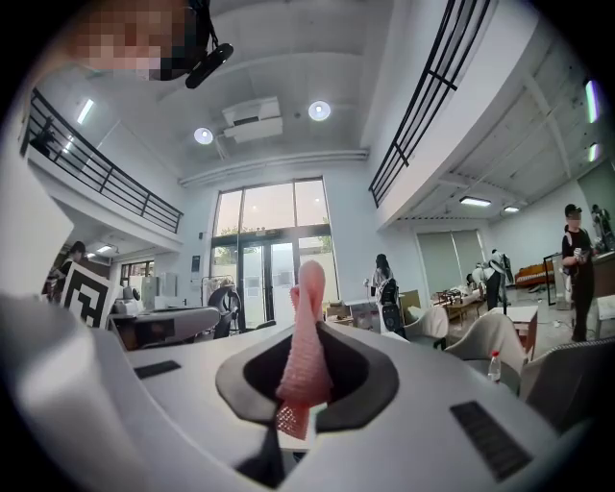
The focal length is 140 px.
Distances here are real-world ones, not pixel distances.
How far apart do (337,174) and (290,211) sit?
6.179 feet

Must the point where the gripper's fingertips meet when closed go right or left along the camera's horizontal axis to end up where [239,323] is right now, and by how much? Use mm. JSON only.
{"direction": "left", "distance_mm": 1835}

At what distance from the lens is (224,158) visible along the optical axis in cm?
391.7

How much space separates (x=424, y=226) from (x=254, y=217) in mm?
5103

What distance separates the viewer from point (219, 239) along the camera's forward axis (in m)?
3.938

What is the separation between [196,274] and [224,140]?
4186mm

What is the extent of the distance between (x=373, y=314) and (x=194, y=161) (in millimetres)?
7266

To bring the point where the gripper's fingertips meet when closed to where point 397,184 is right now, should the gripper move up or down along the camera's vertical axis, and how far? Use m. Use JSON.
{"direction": "up", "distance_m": 1.338}

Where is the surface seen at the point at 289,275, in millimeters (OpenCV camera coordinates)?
(-534, 640, 3680)

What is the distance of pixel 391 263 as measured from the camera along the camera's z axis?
340.8cm

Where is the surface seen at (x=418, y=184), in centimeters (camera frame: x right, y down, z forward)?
(171.2, -105.6, 187.5)

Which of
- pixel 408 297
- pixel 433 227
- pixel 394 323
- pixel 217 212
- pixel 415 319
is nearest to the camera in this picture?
pixel 394 323

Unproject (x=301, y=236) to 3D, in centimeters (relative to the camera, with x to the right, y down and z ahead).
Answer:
(-25.2, -37.0, 392.9)

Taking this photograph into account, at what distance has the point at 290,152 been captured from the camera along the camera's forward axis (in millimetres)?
4080

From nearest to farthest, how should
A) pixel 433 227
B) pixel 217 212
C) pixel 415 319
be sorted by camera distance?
pixel 415 319
pixel 433 227
pixel 217 212

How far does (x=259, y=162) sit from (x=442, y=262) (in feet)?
20.354

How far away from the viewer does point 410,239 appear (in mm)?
3547

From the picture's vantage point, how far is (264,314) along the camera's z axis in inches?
133.75

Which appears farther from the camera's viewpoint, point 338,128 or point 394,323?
point 338,128

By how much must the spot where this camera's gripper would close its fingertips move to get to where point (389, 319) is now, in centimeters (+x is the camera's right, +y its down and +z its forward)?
(133.0, 110.2, 201.9)

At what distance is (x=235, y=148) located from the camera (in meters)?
3.978

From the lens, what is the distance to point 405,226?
3.642 meters

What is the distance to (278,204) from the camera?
4.250 metres

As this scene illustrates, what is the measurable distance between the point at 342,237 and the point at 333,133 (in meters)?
3.526

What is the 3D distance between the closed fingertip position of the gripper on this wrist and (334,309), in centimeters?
304.4

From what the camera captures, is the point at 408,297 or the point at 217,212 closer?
the point at 408,297
